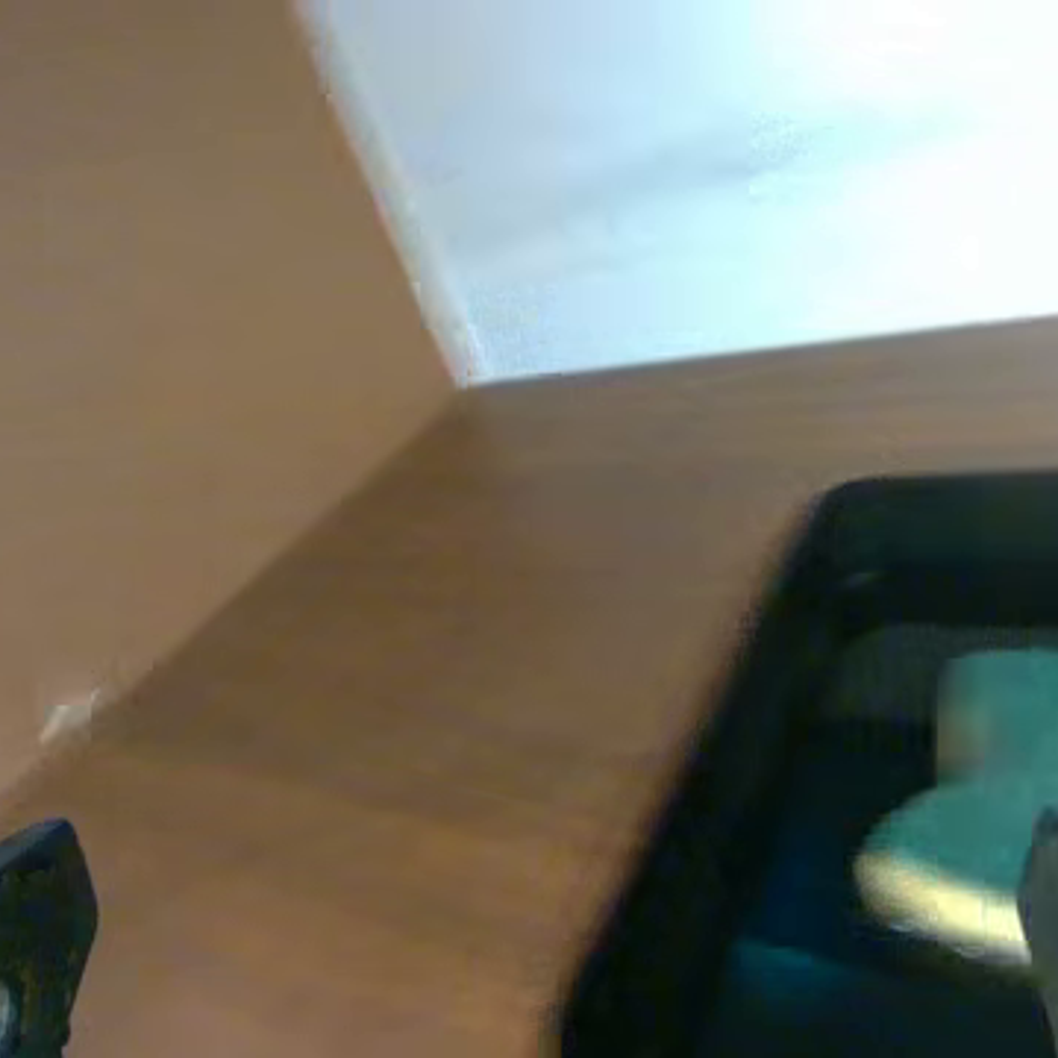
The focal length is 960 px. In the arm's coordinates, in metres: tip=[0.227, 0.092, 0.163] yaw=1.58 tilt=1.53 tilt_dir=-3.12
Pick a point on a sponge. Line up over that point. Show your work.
Sponge: at (1018, 780)
Going straight down, the gripper lands: below the picture
Offset right in the picture ≈ 0.083 m
Offset up in the picture ≈ 0.125 m
Picture right, in the arm's axes = (cos(yaw), sin(yaw)) = (cos(1.58), sin(1.58)) = (-0.009, 1.000)
Picture up, in the arm's axes = (-sin(yaw), cos(yaw)) = (-1.000, -0.009)
Move = offset right × picture right + offset up × picture up = 0.083 × (-0.009, 1.000) + 0.125 × (-1.000, -0.009) = (-0.126, 0.082) m
Goal = tip + move = (0.227, 0.092) + (-0.126, 0.082) = (0.101, 0.174) m
Distance to move = √((-0.126)² + 0.082²) = 0.150 m
Lined up before moving (within 0.02 m)? 0.150 ≥ 0.02, so no
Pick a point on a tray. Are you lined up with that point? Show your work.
Tray: at (797, 633)
Going straight down, the gripper lands: below the picture
Offset right in the picture ≈ 0.043 m
Offset up in the picture ≈ 0.235 m
Picture right, in the arm's axes = (cos(yaw), sin(yaw)) = (cos(1.58), sin(1.58)) = (-0.009, 1.000)
Picture up, in the arm's axes = (-sin(yaw), cos(yaw)) = (-1.000, -0.009)
Move = offset right × picture right + offset up × picture up = 0.043 × (-0.009, 1.000) + 0.235 × (-1.000, -0.009) = (-0.235, 0.041) m
Goal = tip + move = (0.227, 0.092) + (-0.235, 0.041) = (-0.008, 0.133) m
Distance to move = √((-0.235)² + 0.041²) = 0.239 m
Lined up (within 0.02 m)? 0.239 ≥ 0.02, so no
